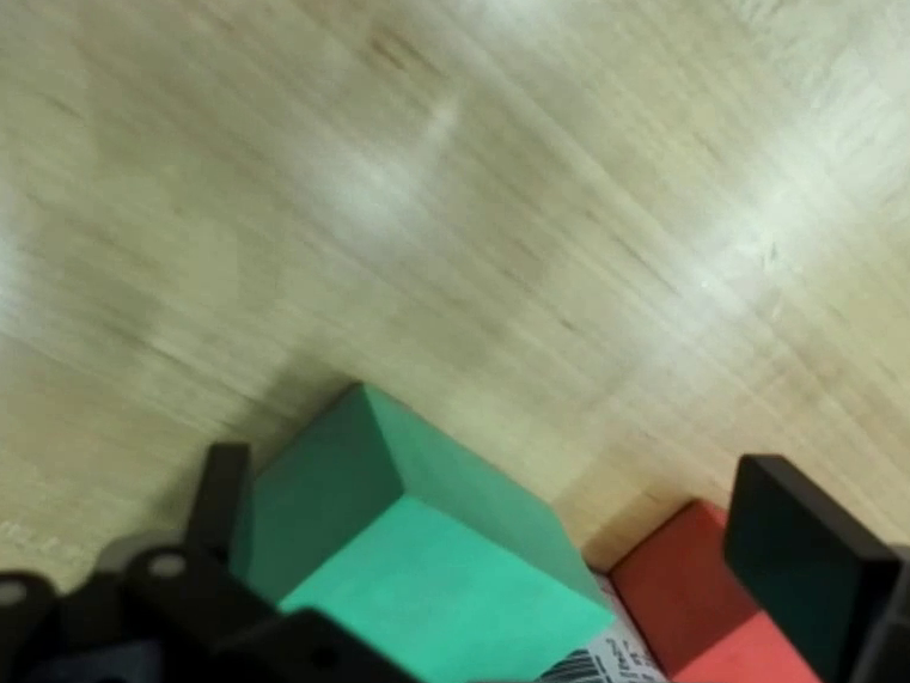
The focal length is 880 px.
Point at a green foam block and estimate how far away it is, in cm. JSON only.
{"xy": [398, 538], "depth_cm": 17.2}
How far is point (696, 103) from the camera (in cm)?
17.1
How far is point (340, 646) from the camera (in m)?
0.09
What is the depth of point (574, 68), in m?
0.16
